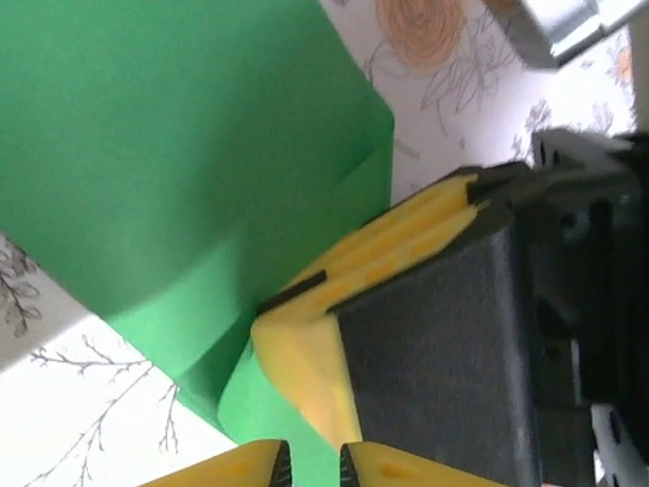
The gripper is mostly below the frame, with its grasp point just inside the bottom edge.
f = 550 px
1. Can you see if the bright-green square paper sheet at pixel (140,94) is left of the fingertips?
Yes.
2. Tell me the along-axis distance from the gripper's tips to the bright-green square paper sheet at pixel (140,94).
5.7 cm.
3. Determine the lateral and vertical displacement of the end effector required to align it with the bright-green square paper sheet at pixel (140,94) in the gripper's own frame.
Left: 3.9 cm; up: 5.3 cm.
